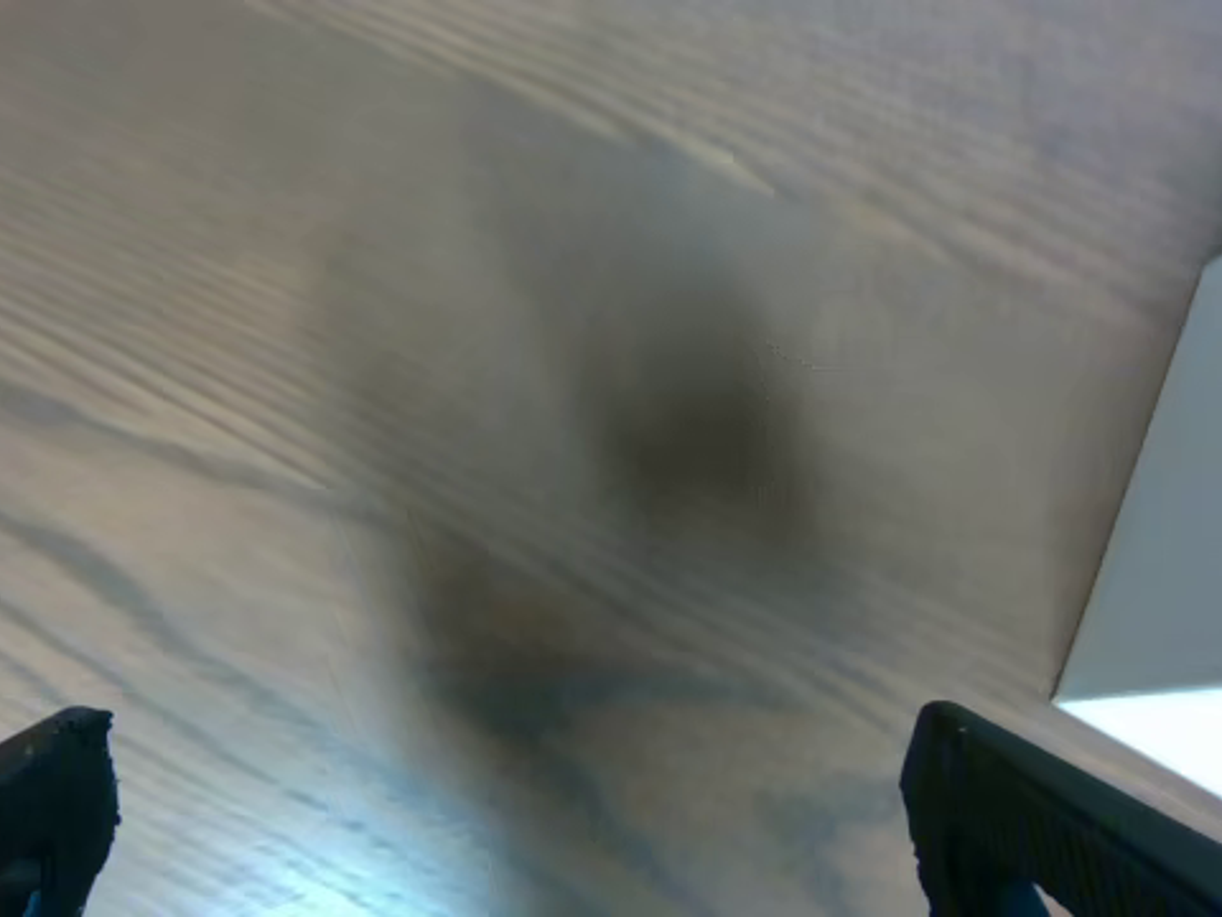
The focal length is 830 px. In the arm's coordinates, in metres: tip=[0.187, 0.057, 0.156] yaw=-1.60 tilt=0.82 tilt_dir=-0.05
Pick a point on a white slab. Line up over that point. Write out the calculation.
White slab: at (1202, 485)
Going straight down, the gripper lands at: (472, 763)
Gap right in the image ≈ 0.220 m
Gap up in the image ≈ 0.080 m
Image right, in the arm's axes = (cos(yaw), sin(yaw)) = (cos(-1.60), sin(-1.60)) = (-0.029, -1.000)
Image up, in the arm's axes = (-sin(yaw), cos(yaw)) = (1.000, -0.029)
Move = gap right × image right + gap up × image up = 0.220 × (-0.029, -1.000) + 0.080 × (1.000, -0.029) = (0.074, -0.222) m
Target = tip + move = (0.187, 0.057) + (0.074, -0.222) = (0.261, -0.165) m
Length of the move = √(0.074² + (-0.222)²) = 0.234 m
Lined up before moving (within 0.02 m)? 0.234 ≥ 0.02, so no
